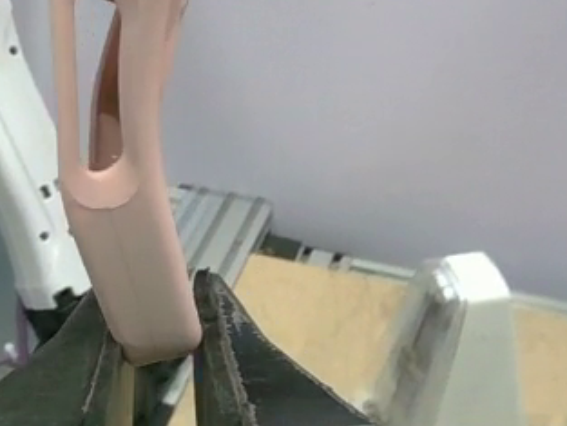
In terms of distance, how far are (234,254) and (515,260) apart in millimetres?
257

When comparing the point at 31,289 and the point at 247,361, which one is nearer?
the point at 247,361

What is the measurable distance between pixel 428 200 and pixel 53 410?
27.09 inches

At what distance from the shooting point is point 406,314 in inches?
18.68

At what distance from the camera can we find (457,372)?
17.43 inches

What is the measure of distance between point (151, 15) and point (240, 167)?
0.71 metres

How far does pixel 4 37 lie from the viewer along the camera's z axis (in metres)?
0.44

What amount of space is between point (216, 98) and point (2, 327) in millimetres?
291

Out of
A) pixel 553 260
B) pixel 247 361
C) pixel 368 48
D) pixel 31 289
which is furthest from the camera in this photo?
pixel 553 260

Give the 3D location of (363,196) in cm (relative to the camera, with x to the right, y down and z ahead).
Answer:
(7.3, -1.6, 77.0)

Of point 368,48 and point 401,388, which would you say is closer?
point 401,388

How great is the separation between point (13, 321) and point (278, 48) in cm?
33.5

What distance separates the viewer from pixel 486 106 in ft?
2.24

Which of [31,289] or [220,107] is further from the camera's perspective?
[220,107]

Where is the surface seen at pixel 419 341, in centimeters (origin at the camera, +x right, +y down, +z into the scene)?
(7.4, 7.2, 45.9)

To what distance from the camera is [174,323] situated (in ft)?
0.34

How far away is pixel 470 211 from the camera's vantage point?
74.4 cm

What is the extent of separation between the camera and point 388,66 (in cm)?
68.7

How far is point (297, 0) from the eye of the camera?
2.210ft

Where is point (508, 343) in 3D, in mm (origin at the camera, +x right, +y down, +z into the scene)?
(118, 69, 442)

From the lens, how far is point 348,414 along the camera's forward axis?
0.276ft

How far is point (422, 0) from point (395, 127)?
0.391 ft

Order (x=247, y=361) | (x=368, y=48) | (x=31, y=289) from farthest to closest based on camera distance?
(x=368, y=48) → (x=31, y=289) → (x=247, y=361)
